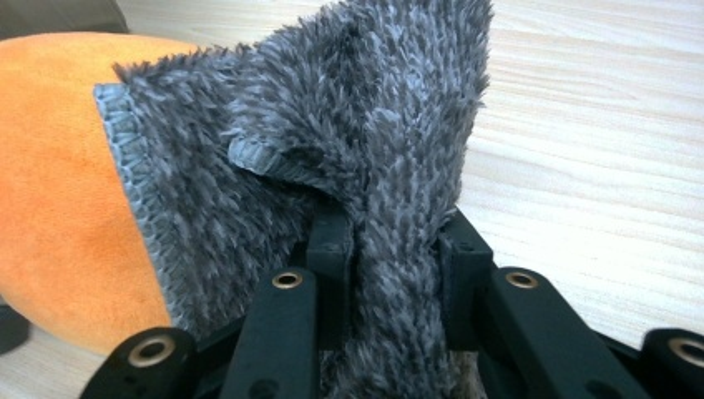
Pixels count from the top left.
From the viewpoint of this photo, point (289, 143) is 8.5 cm away.
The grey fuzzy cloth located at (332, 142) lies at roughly 9.0 cm from the camera.
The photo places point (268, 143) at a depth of 8.3 cm.
